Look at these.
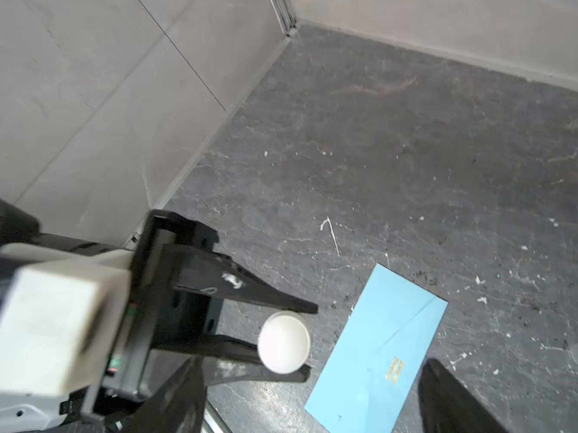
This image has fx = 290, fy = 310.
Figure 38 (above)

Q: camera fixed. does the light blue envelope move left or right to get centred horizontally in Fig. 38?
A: left
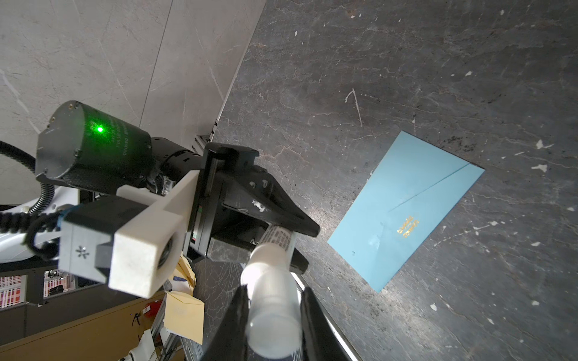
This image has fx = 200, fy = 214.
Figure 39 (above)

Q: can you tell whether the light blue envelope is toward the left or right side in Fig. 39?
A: right
